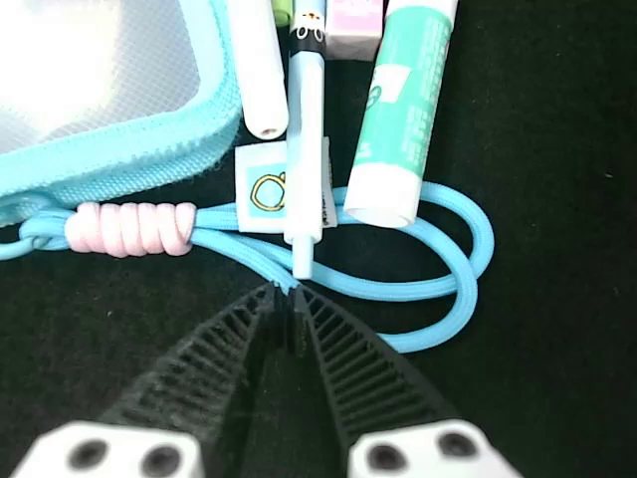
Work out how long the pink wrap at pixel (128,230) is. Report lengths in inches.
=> Looks like 1.4 inches.
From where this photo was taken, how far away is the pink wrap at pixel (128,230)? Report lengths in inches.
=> 5.1 inches, roughly.
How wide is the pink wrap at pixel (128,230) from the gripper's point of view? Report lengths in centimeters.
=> About 1.5 centimeters across.
